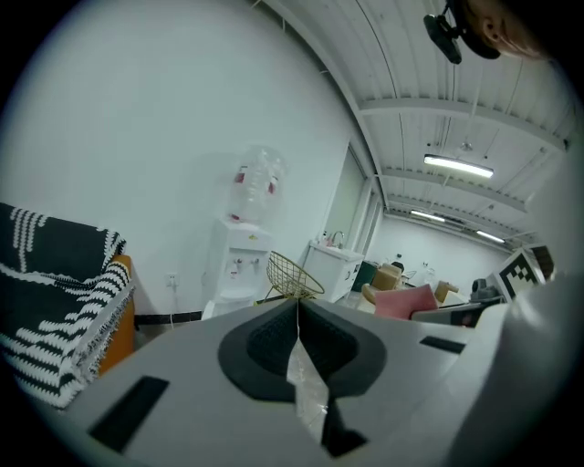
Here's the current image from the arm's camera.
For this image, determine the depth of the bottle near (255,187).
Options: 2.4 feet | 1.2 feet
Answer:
2.4 feet
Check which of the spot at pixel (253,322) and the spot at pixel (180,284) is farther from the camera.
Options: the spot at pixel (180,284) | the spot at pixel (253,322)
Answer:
the spot at pixel (180,284)
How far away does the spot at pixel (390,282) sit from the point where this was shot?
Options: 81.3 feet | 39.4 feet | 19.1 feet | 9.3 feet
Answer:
9.3 feet
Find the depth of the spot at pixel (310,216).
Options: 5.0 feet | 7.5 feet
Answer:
5.0 feet
